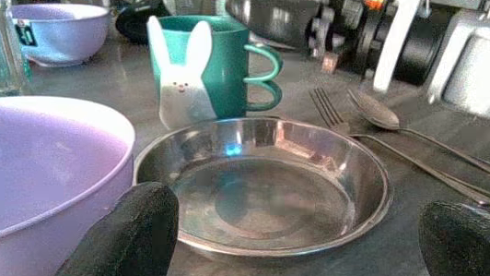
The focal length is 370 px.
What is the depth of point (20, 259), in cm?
12.9
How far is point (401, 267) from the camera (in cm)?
20.4
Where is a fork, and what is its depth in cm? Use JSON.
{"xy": [477, 194], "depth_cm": 26.8}
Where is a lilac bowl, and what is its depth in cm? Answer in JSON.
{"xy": [53, 160], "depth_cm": 20.7}
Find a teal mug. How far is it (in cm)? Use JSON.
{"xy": [199, 54], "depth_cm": 26.5}
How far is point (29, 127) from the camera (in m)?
0.211
